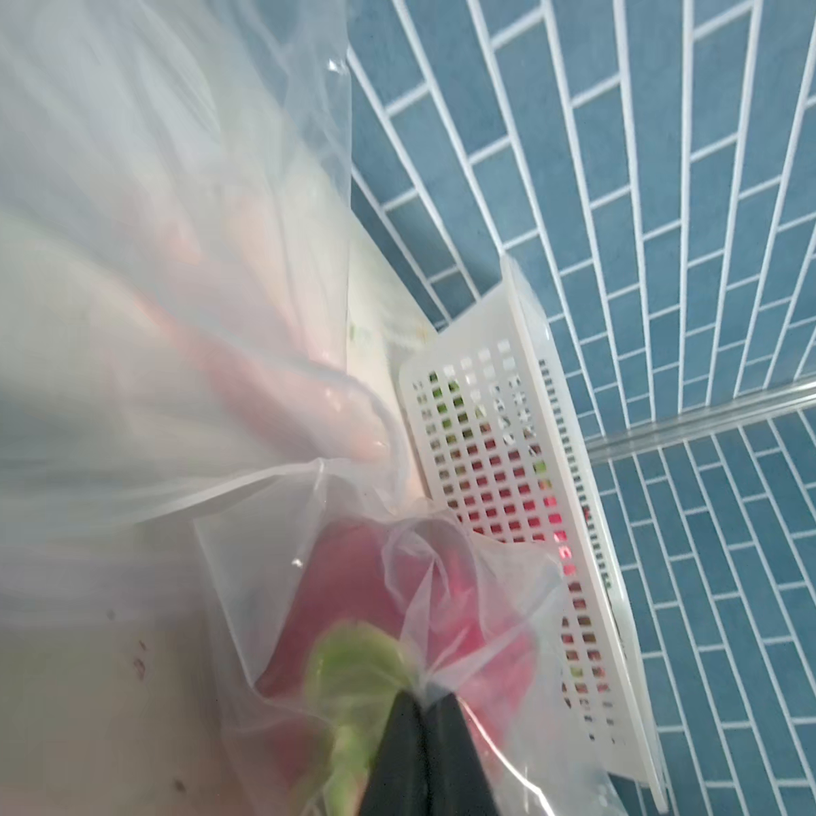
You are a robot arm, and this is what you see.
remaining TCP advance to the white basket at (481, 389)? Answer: Around 8.5 inches
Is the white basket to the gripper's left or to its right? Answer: Right
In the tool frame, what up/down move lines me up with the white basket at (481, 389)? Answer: Down: 0.8 inches
